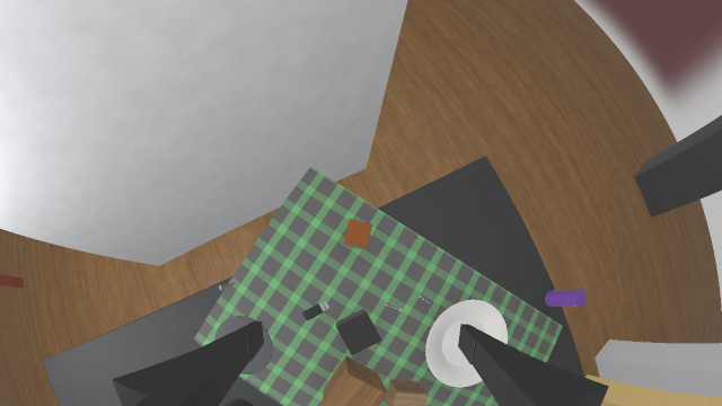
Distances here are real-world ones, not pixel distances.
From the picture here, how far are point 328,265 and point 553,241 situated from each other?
1506 millimetres

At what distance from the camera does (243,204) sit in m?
1.050

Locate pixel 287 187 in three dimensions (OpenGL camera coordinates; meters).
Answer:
(-0.305, 0.063, -1.121)

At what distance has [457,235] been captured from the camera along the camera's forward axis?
45.0cm

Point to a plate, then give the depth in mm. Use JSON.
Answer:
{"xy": [447, 340], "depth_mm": 394}

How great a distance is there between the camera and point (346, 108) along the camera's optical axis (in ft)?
2.614

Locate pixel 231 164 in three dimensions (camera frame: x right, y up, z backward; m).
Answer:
(-0.380, 0.114, -0.755)

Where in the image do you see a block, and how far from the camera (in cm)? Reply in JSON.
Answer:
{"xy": [353, 386], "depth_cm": 29.0}

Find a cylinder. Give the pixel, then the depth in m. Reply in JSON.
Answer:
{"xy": [565, 298], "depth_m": 0.372}

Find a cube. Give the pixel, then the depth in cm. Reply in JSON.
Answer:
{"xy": [358, 332], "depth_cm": 35.1}

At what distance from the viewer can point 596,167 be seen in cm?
154.7

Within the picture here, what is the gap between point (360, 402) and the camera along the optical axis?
0.284m

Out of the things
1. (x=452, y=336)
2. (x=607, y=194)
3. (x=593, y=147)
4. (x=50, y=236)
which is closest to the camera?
(x=452, y=336)

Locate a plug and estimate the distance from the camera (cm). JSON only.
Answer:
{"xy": [315, 310], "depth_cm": 39.1}

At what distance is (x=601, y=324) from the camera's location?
4.017 ft

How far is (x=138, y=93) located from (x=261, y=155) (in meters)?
0.449

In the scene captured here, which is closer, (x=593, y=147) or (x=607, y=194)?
(x=607, y=194)

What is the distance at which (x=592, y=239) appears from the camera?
138.1 centimetres

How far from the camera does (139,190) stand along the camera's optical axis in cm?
59.5

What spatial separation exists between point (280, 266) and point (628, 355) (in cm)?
196.1

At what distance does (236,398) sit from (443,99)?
1.679 m

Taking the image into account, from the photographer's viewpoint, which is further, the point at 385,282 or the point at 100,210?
the point at 100,210
